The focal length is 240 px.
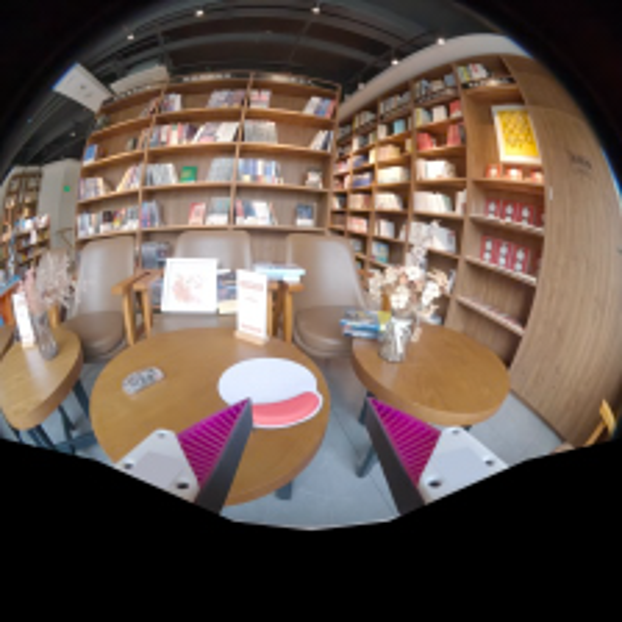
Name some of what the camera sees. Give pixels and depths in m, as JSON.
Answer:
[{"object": "round wooden table", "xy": [173, 406], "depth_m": 0.426}]

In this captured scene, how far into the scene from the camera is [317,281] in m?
1.403

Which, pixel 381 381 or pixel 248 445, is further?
pixel 381 381

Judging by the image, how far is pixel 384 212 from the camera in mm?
3103

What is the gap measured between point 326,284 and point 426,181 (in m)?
1.761

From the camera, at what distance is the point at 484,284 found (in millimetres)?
1813

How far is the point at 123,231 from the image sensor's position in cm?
165.8

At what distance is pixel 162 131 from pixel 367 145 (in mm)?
2826

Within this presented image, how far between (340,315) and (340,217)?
142.62 inches

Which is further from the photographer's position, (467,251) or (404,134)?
(404,134)

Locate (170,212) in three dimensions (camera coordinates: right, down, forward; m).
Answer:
(-1.380, -0.959, 1.956)

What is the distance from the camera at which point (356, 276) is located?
150.5cm

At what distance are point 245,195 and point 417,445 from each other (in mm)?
2456

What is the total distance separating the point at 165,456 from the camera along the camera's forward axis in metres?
0.073

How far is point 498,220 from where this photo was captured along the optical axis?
4.487 ft

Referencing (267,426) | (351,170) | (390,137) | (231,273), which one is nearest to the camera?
(267,426)

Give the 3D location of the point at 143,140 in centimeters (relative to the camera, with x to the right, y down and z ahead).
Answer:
(-154.2, -155.6, 134.3)

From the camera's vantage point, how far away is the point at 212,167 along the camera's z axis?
1.732m
